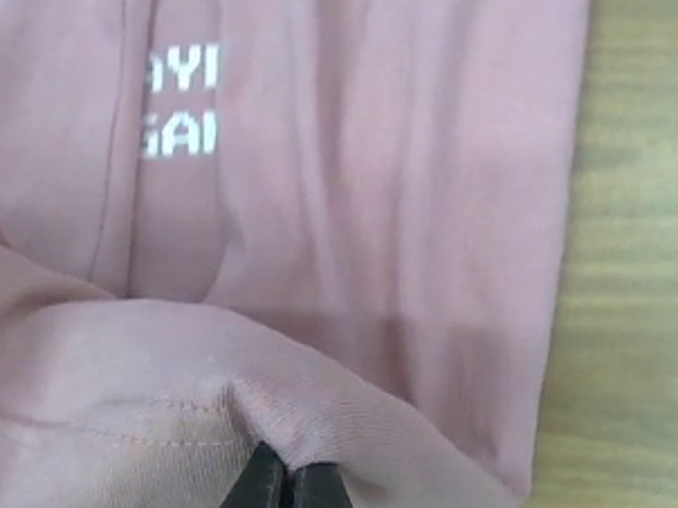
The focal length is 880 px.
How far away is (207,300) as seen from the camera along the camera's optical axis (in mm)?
277

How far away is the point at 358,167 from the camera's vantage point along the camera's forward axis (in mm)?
271

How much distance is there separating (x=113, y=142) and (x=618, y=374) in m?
0.177

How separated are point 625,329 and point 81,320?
0.532 ft

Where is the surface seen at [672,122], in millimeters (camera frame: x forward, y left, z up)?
(258, -96, 37)

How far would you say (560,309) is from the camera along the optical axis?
0.266 m

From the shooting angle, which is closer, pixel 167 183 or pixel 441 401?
pixel 441 401

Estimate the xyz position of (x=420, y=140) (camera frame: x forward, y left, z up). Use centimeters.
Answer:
(26.6, -2.4, 3.3)

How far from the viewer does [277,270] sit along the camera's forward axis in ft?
0.889

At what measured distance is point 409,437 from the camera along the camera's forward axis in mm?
154

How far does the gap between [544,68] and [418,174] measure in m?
0.046

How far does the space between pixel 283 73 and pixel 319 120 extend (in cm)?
1.9

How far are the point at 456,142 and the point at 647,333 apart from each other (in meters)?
0.080

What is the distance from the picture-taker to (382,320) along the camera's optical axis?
0.268 meters

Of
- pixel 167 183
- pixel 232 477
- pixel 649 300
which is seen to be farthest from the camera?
pixel 167 183

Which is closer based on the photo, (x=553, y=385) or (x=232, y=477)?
(x=232, y=477)

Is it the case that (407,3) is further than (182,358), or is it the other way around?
(407,3)

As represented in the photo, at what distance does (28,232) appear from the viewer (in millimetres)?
298

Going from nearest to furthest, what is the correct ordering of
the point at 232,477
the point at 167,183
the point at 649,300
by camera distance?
the point at 232,477
the point at 649,300
the point at 167,183

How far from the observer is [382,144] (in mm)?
269

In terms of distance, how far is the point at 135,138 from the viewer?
0.295 m

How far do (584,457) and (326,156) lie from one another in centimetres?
12.0

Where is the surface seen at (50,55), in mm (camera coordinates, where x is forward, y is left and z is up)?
(302, 97, 66)
